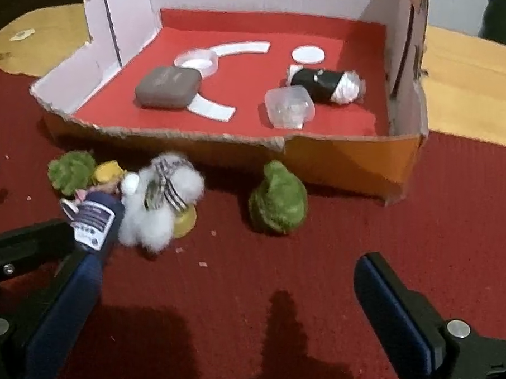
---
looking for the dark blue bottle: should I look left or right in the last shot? left
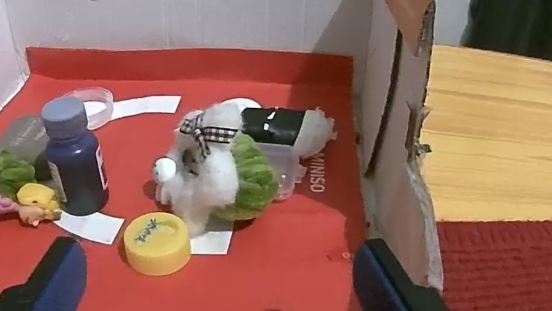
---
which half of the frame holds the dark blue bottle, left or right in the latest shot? left
